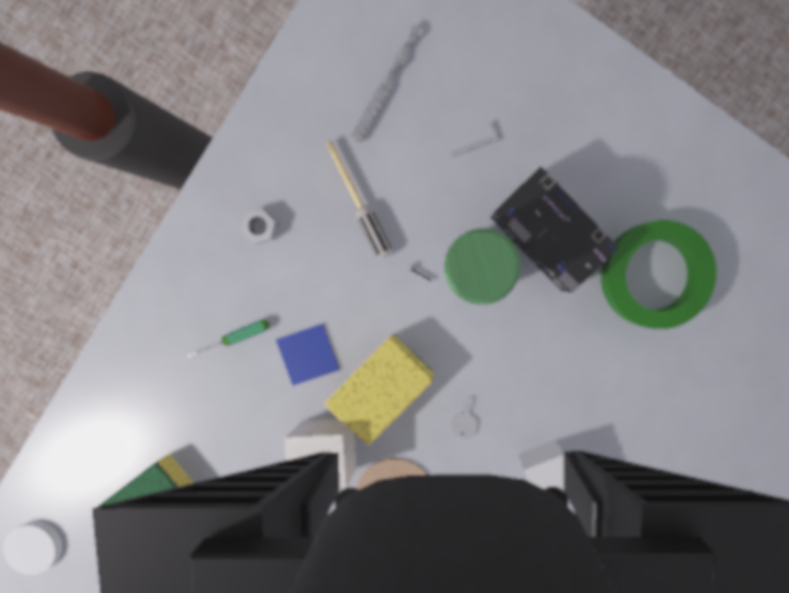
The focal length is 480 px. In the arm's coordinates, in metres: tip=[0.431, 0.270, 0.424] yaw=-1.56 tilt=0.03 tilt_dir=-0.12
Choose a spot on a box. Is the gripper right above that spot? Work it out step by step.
Box: pixel (553, 231)
Where the gripper would land: (449, 325)
Offset right in the picture ≈ 0.104 m
Offset up in the picture ≈ 0.097 m
Picture right, in the arm's axes = (cos(yaw), sin(yaw)) = (cos(-1.56), sin(-1.56)) = (0.011, -1.000)
Picture up, in the arm's axes = (-sin(yaw), cos(yaw)) = (1.000, 0.011)
Move = offset right × picture right + offset up × picture up = 0.104 × (0.011, -1.000) + 0.097 × (1.000, 0.011) = (0.098, -0.103) m
Target = tip + move = (0.431, 0.270) + (0.098, -0.103) = (0.529, 0.167) m
Length of the move = √(0.098² + (-0.103)²) = 0.142 m
Lined up (within 0.02 m)? 0.142 ≥ 0.02, so no
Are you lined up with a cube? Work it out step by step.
Cube: pixel (323, 440)
Where the gripper would land: (449, 325)
Offset right in the picture ≈ -0.128 m
Offset up in the picture ≈ -0.110 m
Picture right, in the arm's axes = (cos(yaw), sin(yaw)) = (cos(-1.56), sin(-1.56)) = (0.011, -1.000)
Picture up, in the arm's axes = (-sin(yaw), cos(yaw)) = (1.000, 0.011)
Move = offset right × picture right + offset up × picture up = -0.128 × (0.011, -1.000) + (-0.110) × (1.000, 0.011) = (-0.111, 0.127) m
Target = tip + move = (0.431, 0.270) + (-0.111, 0.127) = (0.320, 0.397) m
Length of the move = √((-0.111)² + 0.127²) = 0.169 m
Lined up (within 0.02 m)? 0.169 ≥ 0.02, so no
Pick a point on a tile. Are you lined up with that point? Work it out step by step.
Tile: pixel (308, 353)
Where the gripper would land: (449, 325)
Offset right in the picture ≈ -0.157 m
Offset up in the picture ≈ -0.030 m
Picture right, in the arm's axes = (cos(yaw), sin(yaw)) = (cos(-1.56), sin(-1.56)) = (0.011, -1.000)
Picture up, in the arm's axes = (-sin(yaw), cos(yaw)) = (1.000, 0.011)
Move = offset right × picture right + offset up × picture up = -0.157 × (0.011, -1.000) + (-0.030) × (1.000, 0.011) = (-0.032, 0.157) m
Target = tip + move = (0.431, 0.270) + (-0.032, 0.157) = (0.399, 0.427) m
Length of the move = √((-0.032)² + 0.157²) = 0.160 m
Lined up (within 0.02 m)? 0.160 ≥ 0.02, so no
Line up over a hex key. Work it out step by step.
Hex key: pixel (478, 145)
Where the gripper would land: (449, 325)
Offset right in the picture ≈ 0.033 m
Offset up in the picture ≈ 0.193 m
Picture right, in the arm's axes = (cos(yaw), sin(yaw)) = (cos(-1.56), sin(-1.56)) = (0.011, -1.000)
Picture up, in the arm's axes = (-sin(yaw), cos(yaw)) = (1.000, 0.011)
Move = offset right × picture right + offset up × picture up = 0.033 × (0.011, -1.000) + 0.193 × (1.000, 0.011) = (0.193, -0.031) m
Target = tip + move = (0.431, 0.270) + (0.193, -0.031) = (0.624, 0.239) m
Length of the move = √(0.193² + (-0.031)²) = 0.195 m
Lined up already (within 0.02 m)? 0.195 ≥ 0.02, so no
